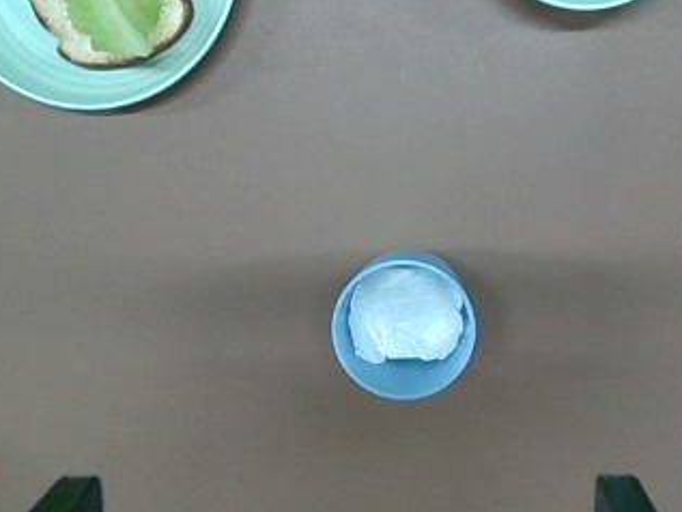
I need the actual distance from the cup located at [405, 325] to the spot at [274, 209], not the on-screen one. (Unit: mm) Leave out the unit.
127
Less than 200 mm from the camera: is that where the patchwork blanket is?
Not in this picture.
